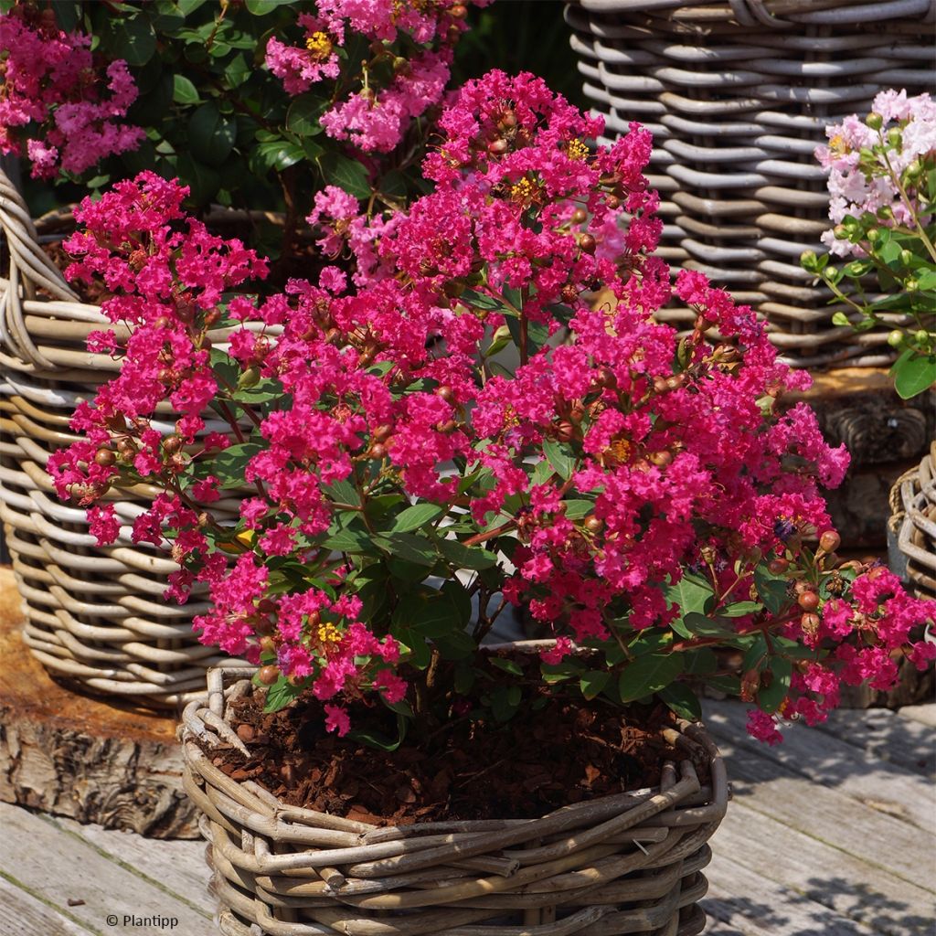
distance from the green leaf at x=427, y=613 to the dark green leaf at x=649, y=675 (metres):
0.15
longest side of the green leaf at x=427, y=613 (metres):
0.05
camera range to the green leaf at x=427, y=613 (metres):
1.41
